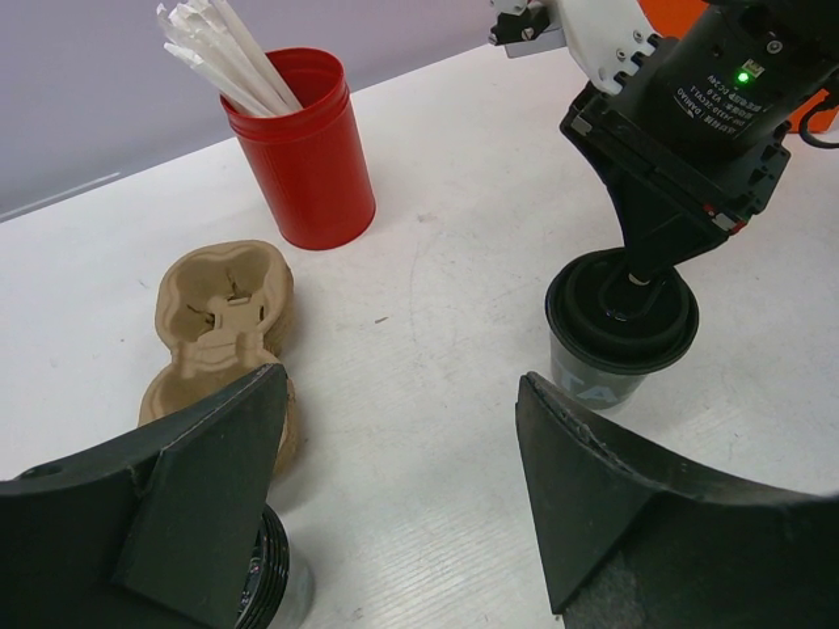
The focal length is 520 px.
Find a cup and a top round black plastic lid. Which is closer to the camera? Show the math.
Cup: at (304, 153), depth: about 42.9 cm
Top round black plastic lid: at (622, 326), depth: about 30.7 cm
Comparison: 30.7 < 42.9
Answer: top round black plastic lid
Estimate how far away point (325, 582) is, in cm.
34.5
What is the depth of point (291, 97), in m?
0.465
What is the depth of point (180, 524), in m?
0.085
